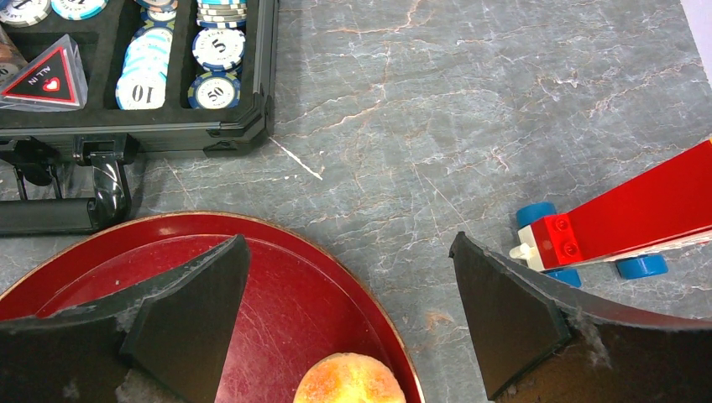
Query: In the displayed image, does the orange round lie down or up relative to the black case near (95,136)?
[A] up
[B] down
Result: B
Query: Which side of the image would the orange round move toward on its way to the black case near (95,136), the left or the right?
[A] right
[B] left
Result: B
